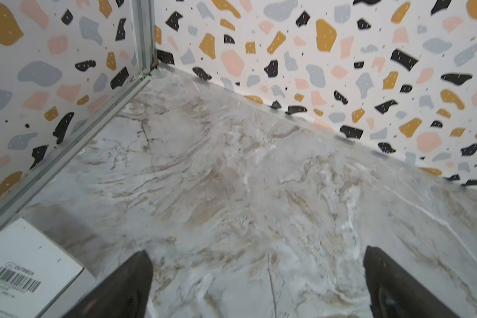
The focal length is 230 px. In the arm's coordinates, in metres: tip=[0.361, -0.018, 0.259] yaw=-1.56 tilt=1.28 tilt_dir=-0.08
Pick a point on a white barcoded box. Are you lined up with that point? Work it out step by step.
White barcoded box: at (7, 275)
Where the gripper would land if lowered vertically: below the picture
Offset right in the picture: about -0.186 m
Offset up in the picture: about 0.032 m
Picture right, in the arm's axes = (cos(yaw), sin(yaw)) = (cos(-1.56), sin(-1.56)) = (0.011, -1.000)
Picture up, in the arm's axes = (-sin(yaw), cos(yaw)) = (1.000, 0.011)
Move = offset right * picture right + offset up * picture up = -0.186 * (0.011, -1.000) + 0.032 * (1.000, 0.011) = (0.030, 0.186) m
New position = tip + move = (0.361, -0.018) + (0.030, 0.186) = (0.391, 0.168) m
Length of the move = sqrt(0.030^2 + 0.186^2) = 0.188 m
Lined up (within 0.02 m)? 0.188 >= 0.02, so no
